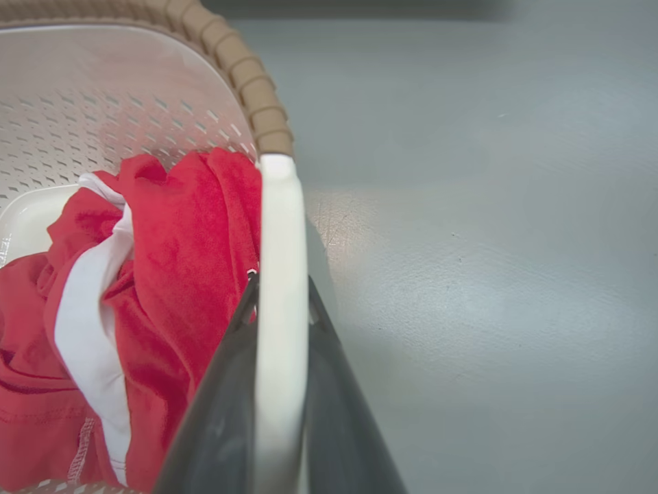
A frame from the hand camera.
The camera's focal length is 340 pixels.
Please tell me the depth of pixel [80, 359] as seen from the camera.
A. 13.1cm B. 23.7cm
A.
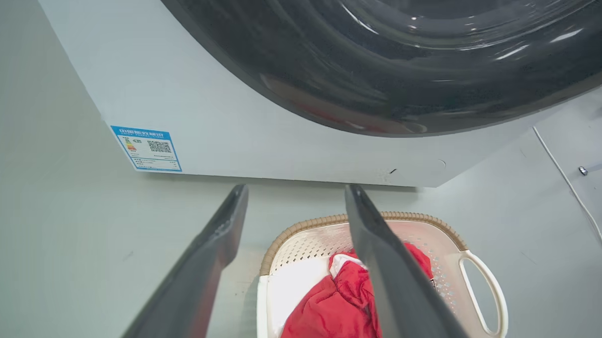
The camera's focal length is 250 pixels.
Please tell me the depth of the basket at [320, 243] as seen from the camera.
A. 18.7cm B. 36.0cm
B.
